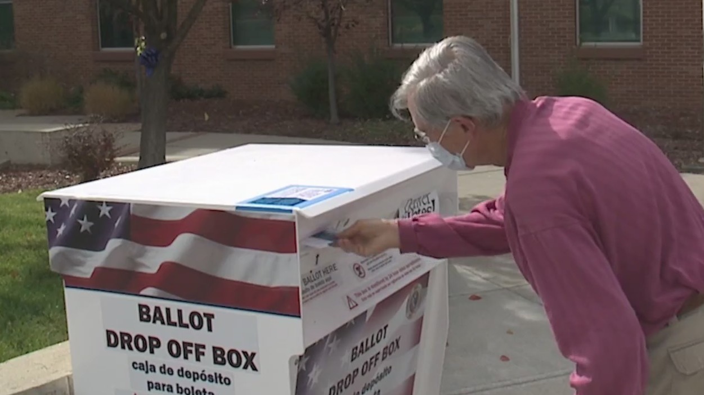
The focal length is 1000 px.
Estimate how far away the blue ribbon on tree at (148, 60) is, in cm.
853.1
